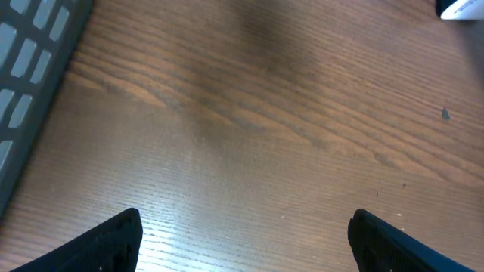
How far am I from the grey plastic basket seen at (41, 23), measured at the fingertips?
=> About 7.5 in
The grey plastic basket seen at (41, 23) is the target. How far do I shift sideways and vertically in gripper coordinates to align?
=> Left by 5.4 in and up by 2.7 in
